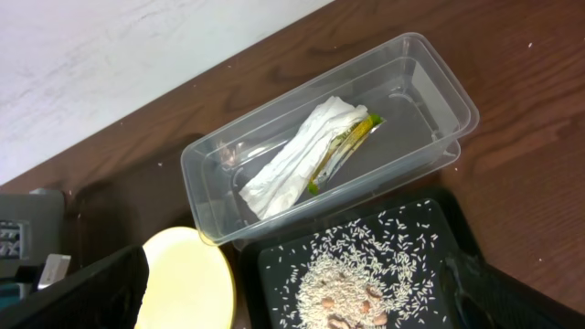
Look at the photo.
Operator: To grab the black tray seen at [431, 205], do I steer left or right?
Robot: Confirmed: right.
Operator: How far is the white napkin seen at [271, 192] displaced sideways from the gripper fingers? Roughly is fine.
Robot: Close to 3 cm left.
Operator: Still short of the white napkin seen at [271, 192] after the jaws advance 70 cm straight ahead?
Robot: nope
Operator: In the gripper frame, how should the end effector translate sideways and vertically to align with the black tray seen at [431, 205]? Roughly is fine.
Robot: It's 17 cm right and 13 cm down in the gripper's frame.
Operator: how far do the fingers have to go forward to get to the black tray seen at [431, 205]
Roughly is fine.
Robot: I'd say 24 cm.
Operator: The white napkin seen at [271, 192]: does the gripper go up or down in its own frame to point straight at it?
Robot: It's down.
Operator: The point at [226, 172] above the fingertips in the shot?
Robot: Yep.
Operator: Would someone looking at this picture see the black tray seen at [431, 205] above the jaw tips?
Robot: Yep.
